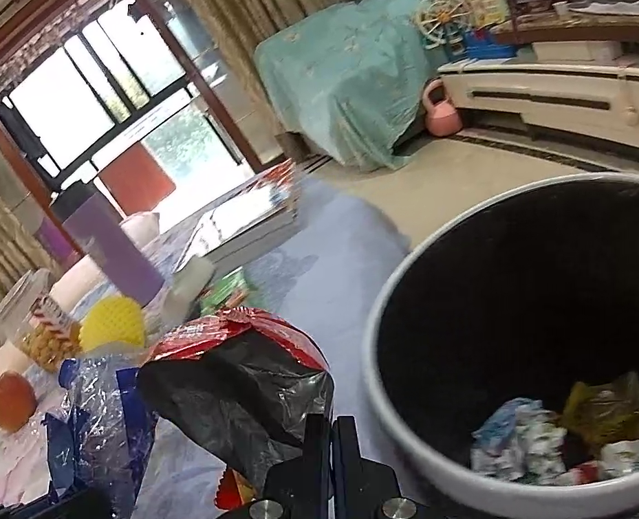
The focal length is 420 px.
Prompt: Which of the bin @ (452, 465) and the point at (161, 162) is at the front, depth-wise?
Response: bin @ (452, 465)

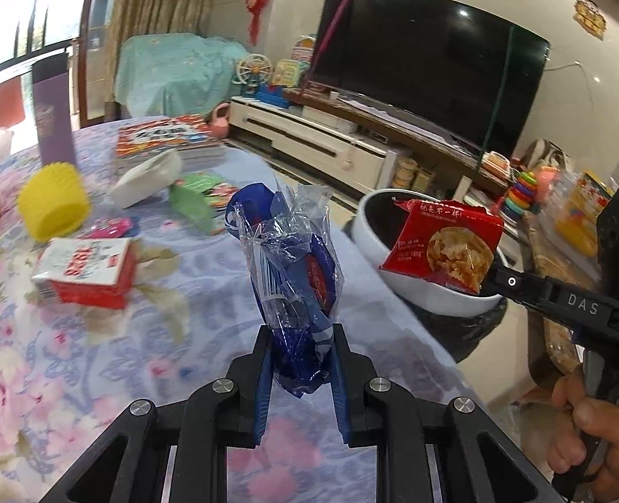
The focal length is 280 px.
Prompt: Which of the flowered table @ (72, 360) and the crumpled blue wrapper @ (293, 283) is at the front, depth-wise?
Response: crumpled blue wrapper

